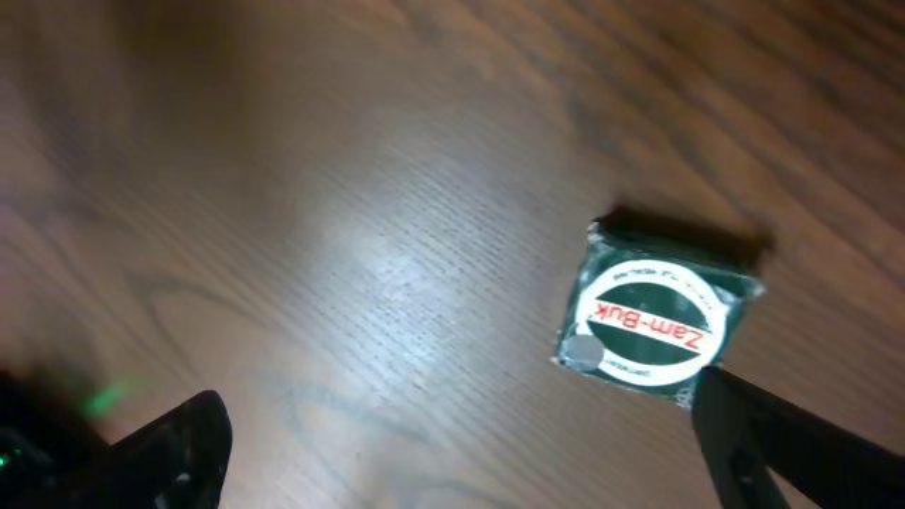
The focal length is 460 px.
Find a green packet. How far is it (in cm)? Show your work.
Pixel: (665, 290)
Opposite edges: (574, 287), (729, 337)
Size in the image = √((729 − 574)² + (337 − 287)²) = 163 px
Real size ≈ 6.1 cm
Depth = focal length × real size ÷ size in the image = 460 × 6.1 ÷ 163 = 17.2 cm
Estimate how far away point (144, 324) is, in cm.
30.0
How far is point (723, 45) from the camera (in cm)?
17.1
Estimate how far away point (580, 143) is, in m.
0.195
